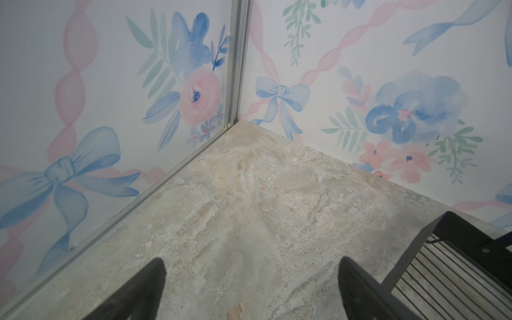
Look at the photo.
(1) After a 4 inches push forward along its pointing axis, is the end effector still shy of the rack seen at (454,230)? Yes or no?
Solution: yes
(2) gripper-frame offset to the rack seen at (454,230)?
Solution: 0.355 meters right; 0.146 meters down; 0.164 meters forward
